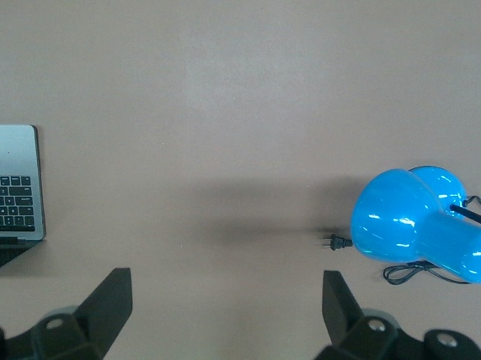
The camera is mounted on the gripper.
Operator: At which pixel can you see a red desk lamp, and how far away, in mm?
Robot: No red desk lamp visible
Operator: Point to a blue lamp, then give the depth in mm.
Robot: (419, 221), 338 millimeters
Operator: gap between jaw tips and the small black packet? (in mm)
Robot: No small black packet in view
